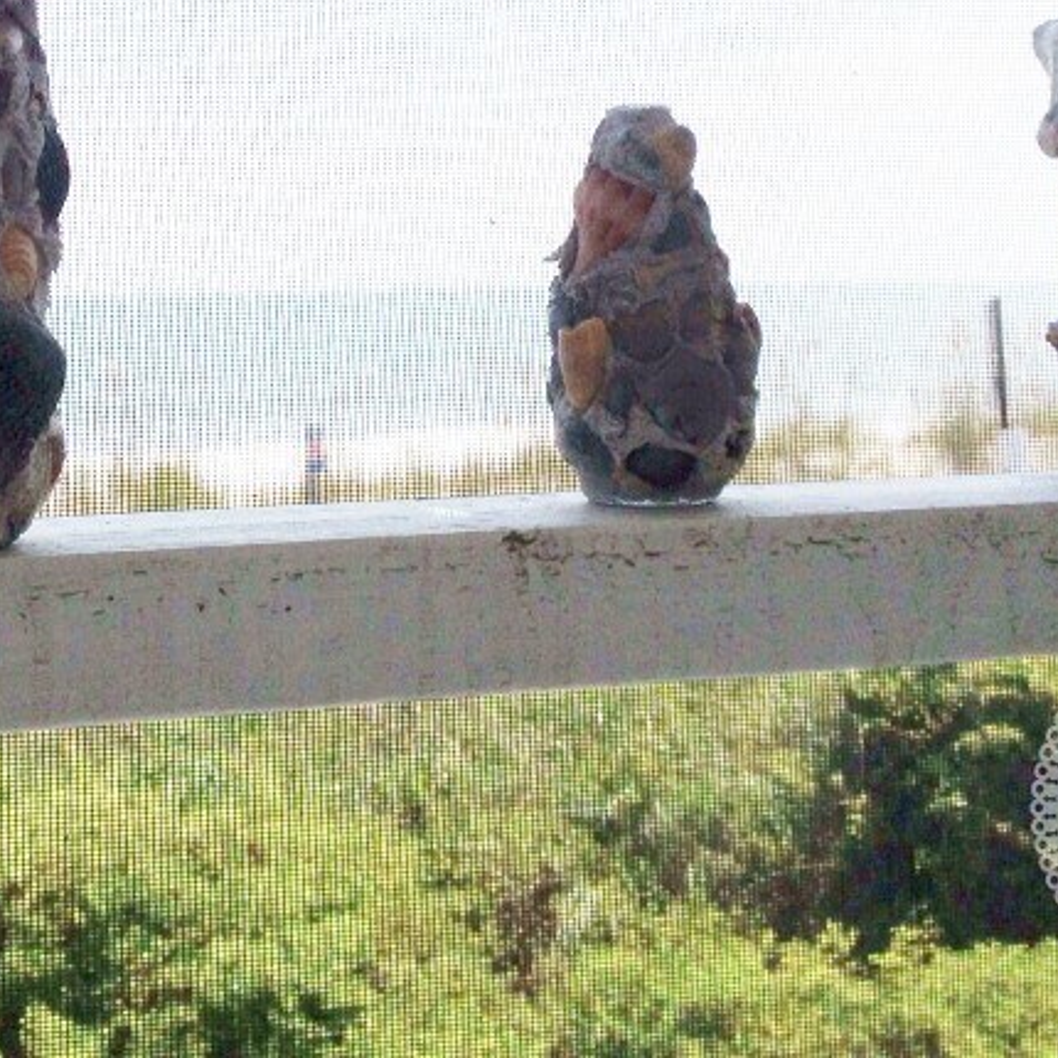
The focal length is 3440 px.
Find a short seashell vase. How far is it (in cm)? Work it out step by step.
Location: (648, 328)
Edges: (633, 107), (663, 505)
Size in pixels = sqrt((663 - 633)^2 + (505 - 107)^2) = 399 px
Actual size: about 10.9 cm
Depth = focal length * actual size / size in pixels = 3440 * 10.9 / 399 = 94.0 cm
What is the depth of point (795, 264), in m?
1.102
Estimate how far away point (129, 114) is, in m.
1.052
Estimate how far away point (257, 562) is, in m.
0.892
